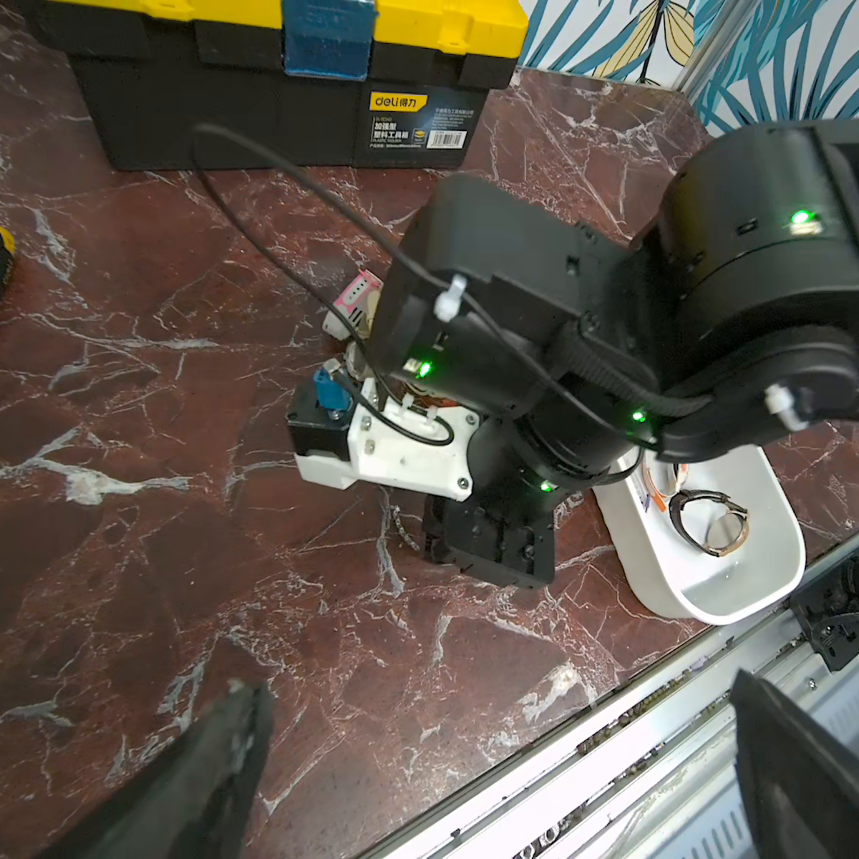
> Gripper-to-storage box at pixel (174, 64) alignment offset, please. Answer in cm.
Left 23 cm, then up 15 cm
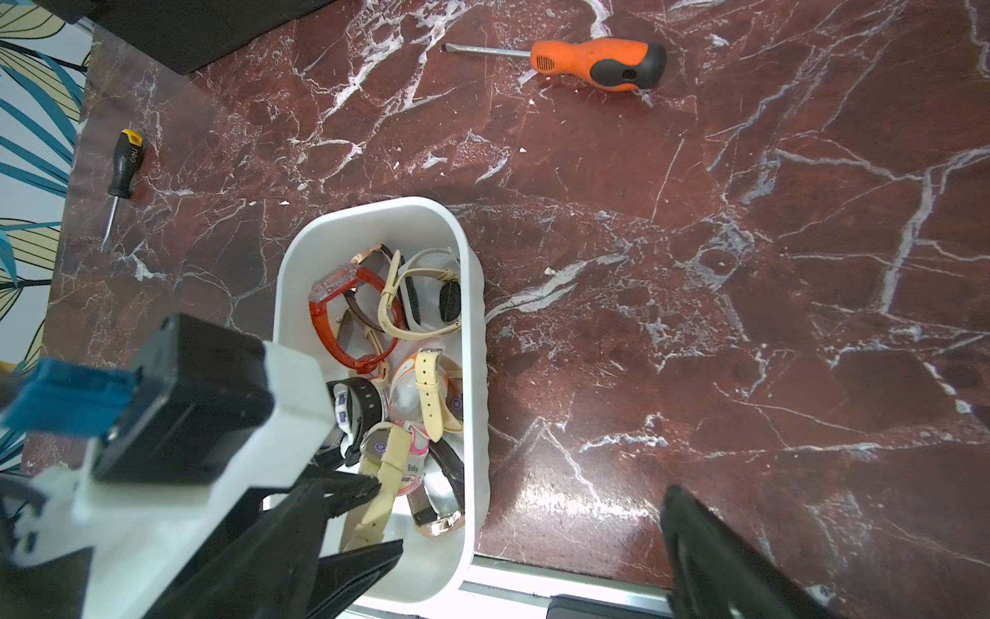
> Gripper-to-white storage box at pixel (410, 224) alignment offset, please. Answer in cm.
Left 6 cm, then up 2 cm
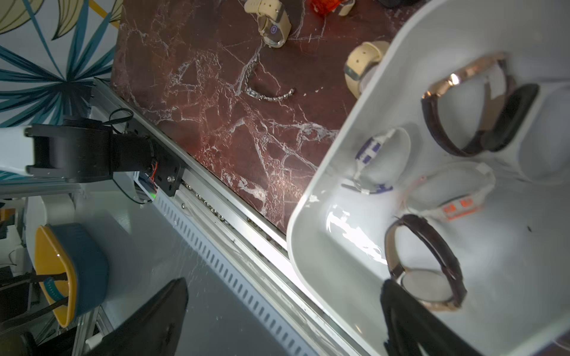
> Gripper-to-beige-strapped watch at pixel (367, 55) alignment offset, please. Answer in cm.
Right 6 cm, then up 10 cm
